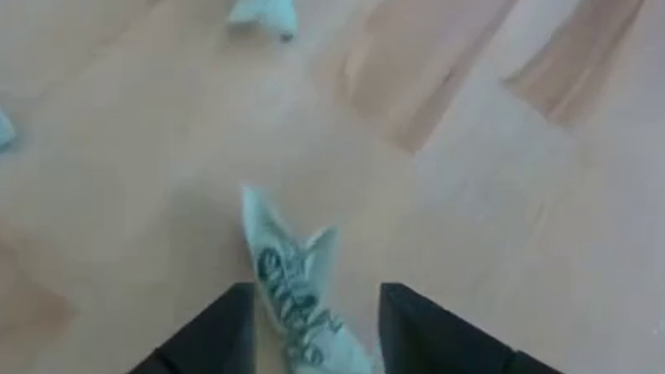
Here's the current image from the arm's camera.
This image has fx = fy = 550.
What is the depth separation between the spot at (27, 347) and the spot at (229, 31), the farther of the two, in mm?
53 mm
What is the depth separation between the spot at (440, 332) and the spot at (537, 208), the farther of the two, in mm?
92 mm
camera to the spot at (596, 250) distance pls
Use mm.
177 mm
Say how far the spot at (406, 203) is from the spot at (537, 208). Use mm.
45 mm
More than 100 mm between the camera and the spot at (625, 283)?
yep
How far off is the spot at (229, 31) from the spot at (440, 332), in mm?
114 mm
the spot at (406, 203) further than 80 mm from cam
yep
